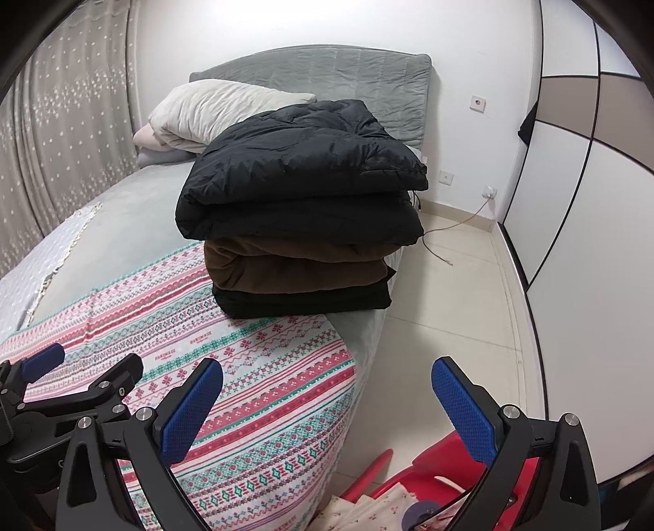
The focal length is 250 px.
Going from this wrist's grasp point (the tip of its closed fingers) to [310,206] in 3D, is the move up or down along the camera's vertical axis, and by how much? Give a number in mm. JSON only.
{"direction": "up", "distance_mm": 124}

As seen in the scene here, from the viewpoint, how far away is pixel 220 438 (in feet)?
0.87

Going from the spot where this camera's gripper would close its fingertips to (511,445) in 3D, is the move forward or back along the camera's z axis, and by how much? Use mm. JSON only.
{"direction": "back", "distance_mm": 82}

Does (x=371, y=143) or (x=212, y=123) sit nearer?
(x=371, y=143)

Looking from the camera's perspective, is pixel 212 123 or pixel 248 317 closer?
pixel 248 317

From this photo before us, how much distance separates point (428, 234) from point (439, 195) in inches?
13.40

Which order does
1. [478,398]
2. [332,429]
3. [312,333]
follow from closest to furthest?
1. [478,398]
2. [332,429]
3. [312,333]

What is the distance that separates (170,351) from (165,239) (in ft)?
1.29

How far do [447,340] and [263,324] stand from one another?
73.6cm

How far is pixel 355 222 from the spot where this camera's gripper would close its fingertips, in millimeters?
182

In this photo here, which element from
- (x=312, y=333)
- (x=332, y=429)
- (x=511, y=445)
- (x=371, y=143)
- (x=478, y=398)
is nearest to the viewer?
(x=511, y=445)

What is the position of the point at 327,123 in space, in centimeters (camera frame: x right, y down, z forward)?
(0.1, -24.0, 32.2)

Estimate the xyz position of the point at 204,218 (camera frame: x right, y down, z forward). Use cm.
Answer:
(-15.7, -8.5, 29.0)

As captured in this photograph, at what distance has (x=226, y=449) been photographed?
0.26 metres

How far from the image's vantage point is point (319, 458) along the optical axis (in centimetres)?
26.6

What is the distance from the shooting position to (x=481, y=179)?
50.74 inches

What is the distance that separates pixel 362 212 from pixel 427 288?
90.0cm

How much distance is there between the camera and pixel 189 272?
49.7cm

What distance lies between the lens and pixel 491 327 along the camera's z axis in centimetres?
89.8

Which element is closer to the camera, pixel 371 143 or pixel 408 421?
pixel 371 143

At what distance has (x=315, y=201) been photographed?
27.0 centimetres

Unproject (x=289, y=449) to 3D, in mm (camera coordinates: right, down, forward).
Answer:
(-48, 208, 267)

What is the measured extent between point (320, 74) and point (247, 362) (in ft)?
5.20

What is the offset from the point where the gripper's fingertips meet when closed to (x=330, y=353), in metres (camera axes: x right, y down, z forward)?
(0.004, 0.067, 0.244)

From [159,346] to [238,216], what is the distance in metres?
0.28

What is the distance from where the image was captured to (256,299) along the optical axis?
1.283 ft

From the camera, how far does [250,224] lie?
11.08 inches
